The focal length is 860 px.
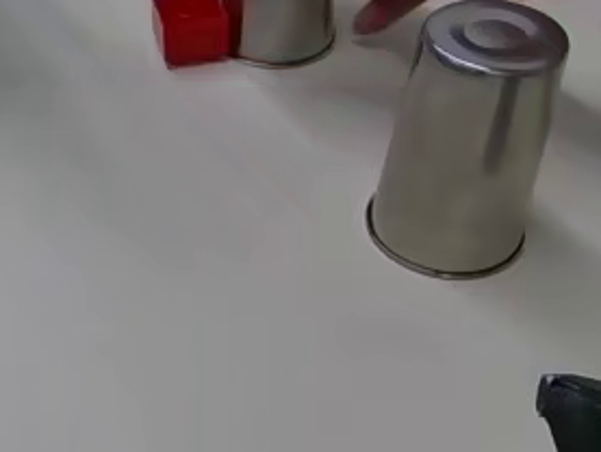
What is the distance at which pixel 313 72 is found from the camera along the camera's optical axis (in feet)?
1.358

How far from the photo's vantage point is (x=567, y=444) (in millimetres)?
104

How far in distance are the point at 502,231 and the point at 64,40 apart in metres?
0.233

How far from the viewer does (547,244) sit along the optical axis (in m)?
0.337

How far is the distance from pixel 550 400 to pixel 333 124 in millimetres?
285

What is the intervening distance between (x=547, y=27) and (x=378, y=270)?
0.316 ft

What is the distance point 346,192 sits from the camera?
1.155 ft

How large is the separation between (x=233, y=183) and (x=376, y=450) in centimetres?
13.5

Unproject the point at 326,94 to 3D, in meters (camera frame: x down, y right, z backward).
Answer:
(-0.058, 0.010, -0.402)

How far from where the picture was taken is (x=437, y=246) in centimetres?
31.5

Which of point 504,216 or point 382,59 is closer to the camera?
point 504,216

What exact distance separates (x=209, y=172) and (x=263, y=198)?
27 millimetres

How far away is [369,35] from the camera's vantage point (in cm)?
44.1

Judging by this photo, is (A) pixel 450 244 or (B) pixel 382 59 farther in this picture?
(B) pixel 382 59

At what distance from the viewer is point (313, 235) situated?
1.088 feet

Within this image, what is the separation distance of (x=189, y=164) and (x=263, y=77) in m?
0.073

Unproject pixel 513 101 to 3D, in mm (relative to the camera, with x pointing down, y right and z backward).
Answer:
(-37, 63, -279)

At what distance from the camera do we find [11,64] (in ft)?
1.320

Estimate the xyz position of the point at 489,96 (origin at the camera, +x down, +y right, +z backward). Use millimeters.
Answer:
(-38, 56, -278)

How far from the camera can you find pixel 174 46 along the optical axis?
0.404 meters
